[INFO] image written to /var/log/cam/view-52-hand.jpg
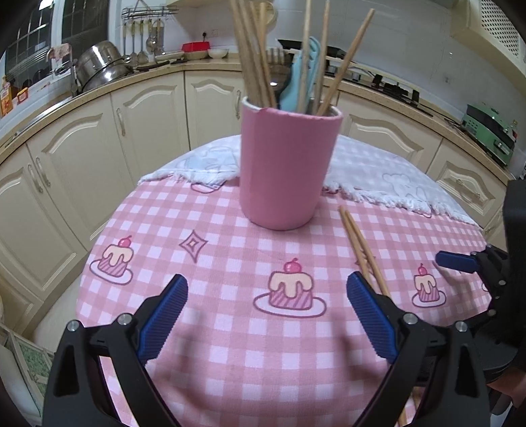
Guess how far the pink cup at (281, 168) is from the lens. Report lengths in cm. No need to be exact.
15 cm.
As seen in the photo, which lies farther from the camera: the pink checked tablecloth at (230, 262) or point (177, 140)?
Point (177, 140).
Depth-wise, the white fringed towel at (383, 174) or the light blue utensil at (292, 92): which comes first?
The light blue utensil.
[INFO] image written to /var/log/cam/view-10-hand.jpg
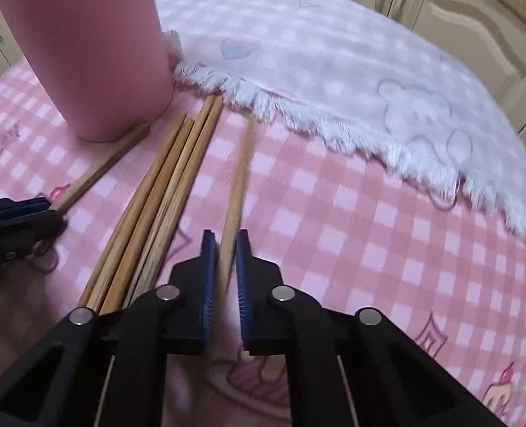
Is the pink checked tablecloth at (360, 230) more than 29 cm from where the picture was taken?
No.
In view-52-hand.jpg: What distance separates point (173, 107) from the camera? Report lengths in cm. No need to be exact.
95 cm.
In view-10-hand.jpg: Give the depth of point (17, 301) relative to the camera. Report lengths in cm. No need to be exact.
11 cm.
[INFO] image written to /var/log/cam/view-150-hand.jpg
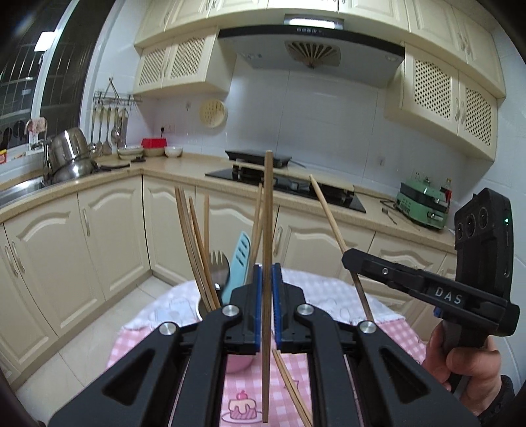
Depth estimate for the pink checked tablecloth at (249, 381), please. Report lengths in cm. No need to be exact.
22 cm.
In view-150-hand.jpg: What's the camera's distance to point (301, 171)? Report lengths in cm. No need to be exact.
99 cm.
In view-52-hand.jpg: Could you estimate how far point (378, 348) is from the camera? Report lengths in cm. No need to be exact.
6 cm.
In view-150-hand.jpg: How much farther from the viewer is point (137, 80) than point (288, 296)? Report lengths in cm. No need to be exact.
100 cm.
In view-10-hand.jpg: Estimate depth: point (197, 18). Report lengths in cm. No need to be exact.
20 cm.
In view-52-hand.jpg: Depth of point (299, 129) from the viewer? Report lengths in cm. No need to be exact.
13 cm.
